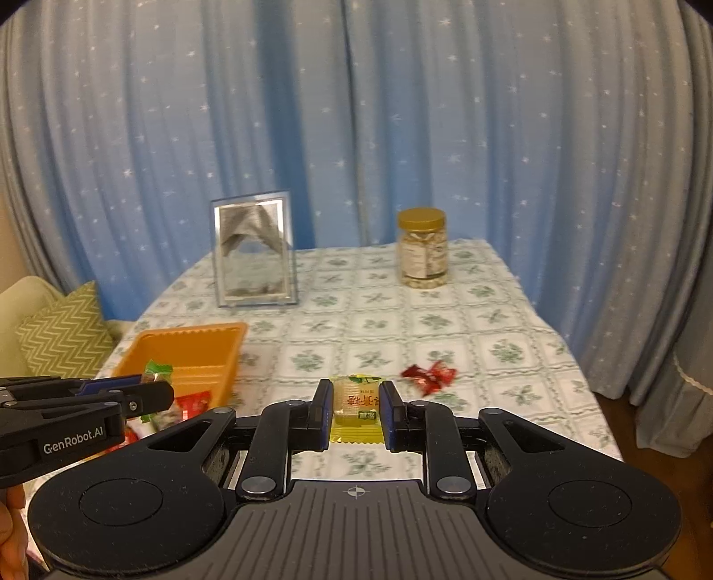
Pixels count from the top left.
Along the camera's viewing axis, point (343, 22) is 22.6 in out.
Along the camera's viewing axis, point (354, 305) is 24.4 in out.
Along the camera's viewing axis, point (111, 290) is 42.3 in out.
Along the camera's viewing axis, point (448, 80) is 25.4 in out.
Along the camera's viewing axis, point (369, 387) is 5.1 in out.
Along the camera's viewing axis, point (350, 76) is 26.0 in out.
